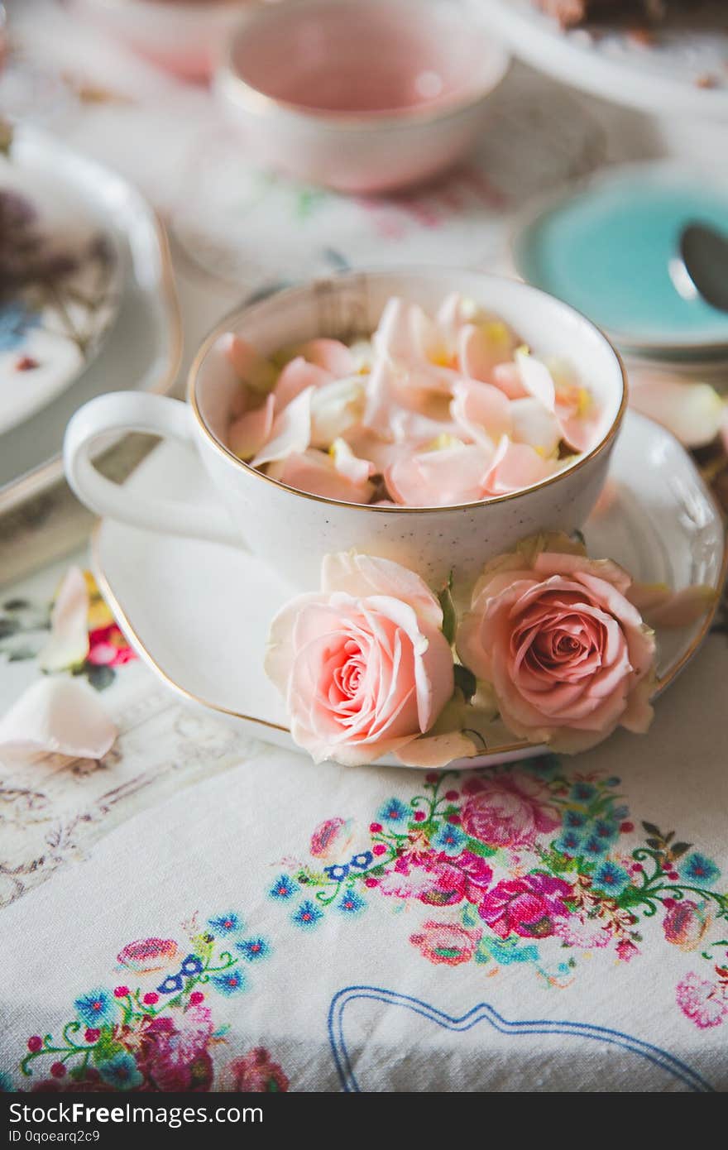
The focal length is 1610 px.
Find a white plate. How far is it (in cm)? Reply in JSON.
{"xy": [241, 591], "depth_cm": 39.7}
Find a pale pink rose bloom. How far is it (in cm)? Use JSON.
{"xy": [560, 645], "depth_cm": 35.2}
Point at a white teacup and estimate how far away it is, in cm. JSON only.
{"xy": [345, 522], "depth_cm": 34.6}
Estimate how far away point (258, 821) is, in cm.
35.8
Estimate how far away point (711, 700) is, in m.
0.381
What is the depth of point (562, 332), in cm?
39.2
